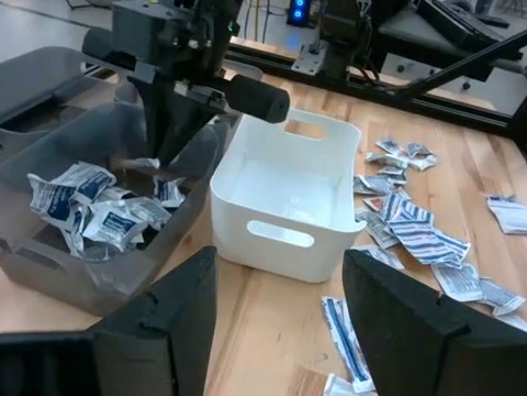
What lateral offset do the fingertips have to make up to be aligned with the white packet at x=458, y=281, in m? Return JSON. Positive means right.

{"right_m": 0.202}

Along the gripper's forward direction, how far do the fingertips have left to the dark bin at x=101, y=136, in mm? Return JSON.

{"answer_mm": 290}

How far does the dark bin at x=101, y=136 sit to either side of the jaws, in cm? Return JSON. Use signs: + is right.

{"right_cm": -17.6}

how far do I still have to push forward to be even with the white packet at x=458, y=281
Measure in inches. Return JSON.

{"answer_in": 8.6}

